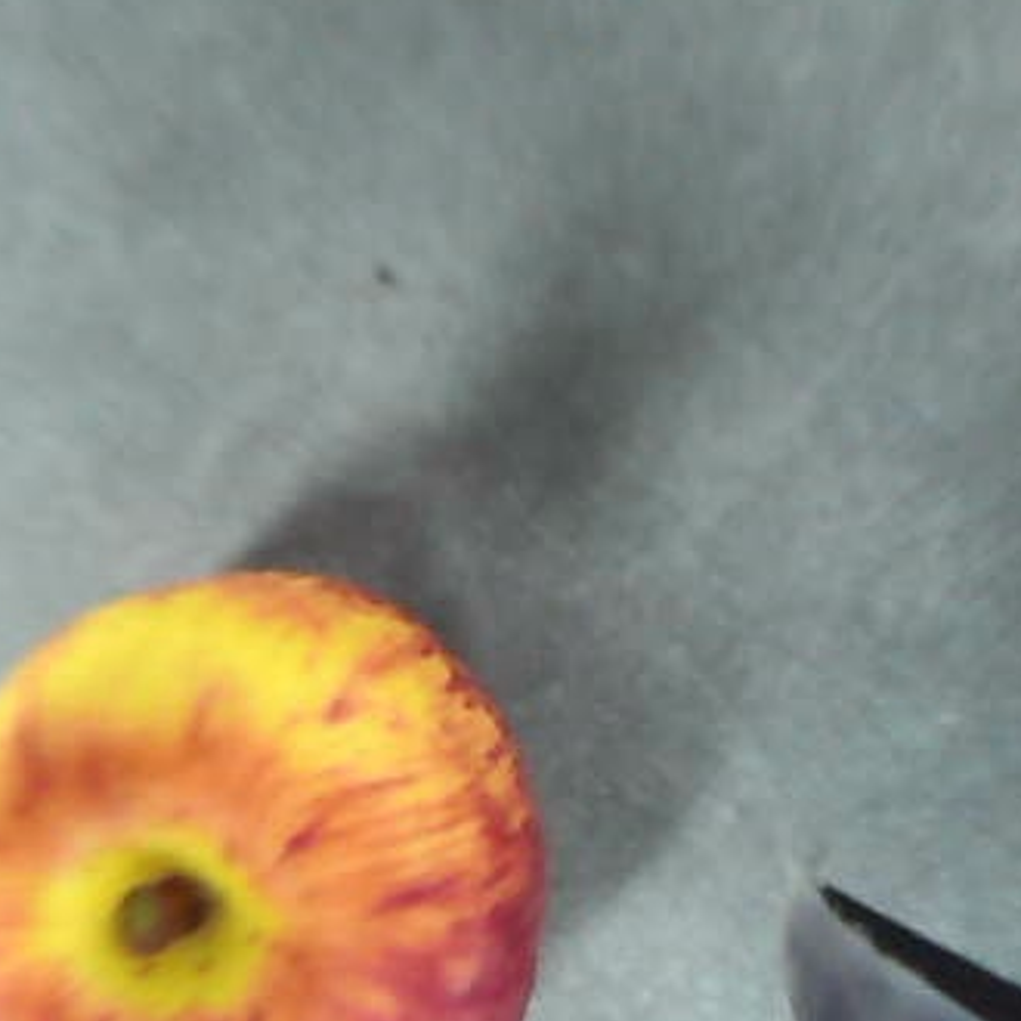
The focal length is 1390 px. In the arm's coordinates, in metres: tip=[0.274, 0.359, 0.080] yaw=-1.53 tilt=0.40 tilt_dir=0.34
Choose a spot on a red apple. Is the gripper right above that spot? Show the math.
Red apple: pixel (224, 901)
Going straight down, the gripper lands at: (325, 907)
Gap right in the picture ≈ -0.011 m
Gap up in the picture ≈ -0.001 m
Picture right, in the arm's axes = (cos(yaw), sin(yaw)) = (cos(-1.53), sin(-1.53)) = (0.041, -0.999)
Picture up, in the arm's axes = (-sin(yaw), cos(yaw)) = (0.999, 0.041)
Move = gap right × picture right + gap up × picture up = -0.011 × (0.041, -0.999) + (-0.001) × (0.999, 0.041) = (-0.001, 0.011) m
New position = tip + move = (0.274, 0.359) + (-0.001, 0.011) = (0.273, 0.370) m
Distance to move = √((-0.001)² + 0.011²) = 0.011 m
Lined up (within 0.02 m)? 0.011 < 0.02, so yes
